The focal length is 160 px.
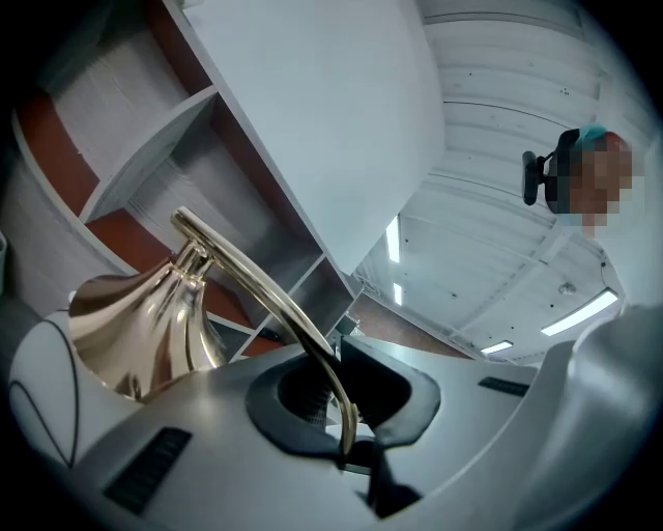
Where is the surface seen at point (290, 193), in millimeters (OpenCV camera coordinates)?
(-64, -107, 224)

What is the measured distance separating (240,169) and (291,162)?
12.4cm

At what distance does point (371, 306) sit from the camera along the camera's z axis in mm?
5093

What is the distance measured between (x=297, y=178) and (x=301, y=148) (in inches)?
2.97

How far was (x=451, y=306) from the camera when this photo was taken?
300.2 cm

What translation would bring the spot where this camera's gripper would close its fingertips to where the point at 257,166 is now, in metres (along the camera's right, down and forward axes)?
(-0.121, -0.200, 0.091)

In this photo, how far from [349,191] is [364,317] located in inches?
196.16

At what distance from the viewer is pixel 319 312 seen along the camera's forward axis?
527mm

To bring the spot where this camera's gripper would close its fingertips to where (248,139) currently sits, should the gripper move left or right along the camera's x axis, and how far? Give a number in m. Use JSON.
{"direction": "left", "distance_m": 0.114}

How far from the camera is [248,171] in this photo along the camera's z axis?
0.24m

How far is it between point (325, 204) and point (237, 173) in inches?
10.15

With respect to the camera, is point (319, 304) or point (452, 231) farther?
point (452, 231)

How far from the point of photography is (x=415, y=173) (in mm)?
809

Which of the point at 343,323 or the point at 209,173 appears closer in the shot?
the point at 209,173

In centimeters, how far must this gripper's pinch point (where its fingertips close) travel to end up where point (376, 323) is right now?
516.0

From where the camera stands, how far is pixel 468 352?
330.8 cm

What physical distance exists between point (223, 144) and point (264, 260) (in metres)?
0.27

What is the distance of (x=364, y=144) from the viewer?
45.2 centimetres

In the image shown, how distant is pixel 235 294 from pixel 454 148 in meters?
1.98

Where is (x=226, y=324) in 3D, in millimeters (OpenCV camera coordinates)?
(-176, 101, 221)

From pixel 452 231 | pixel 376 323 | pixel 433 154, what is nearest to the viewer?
pixel 433 154

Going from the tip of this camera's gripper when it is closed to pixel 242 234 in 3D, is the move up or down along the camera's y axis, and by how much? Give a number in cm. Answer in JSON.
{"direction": "up", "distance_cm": 11.6}

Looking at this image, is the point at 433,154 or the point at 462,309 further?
the point at 462,309

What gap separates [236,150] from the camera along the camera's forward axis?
0.20 metres

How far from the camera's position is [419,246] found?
250.5cm

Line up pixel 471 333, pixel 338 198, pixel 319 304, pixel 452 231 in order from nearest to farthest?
pixel 338 198 → pixel 319 304 → pixel 452 231 → pixel 471 333

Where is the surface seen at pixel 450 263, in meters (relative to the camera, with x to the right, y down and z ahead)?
(1.951, 0.011, 2.246)
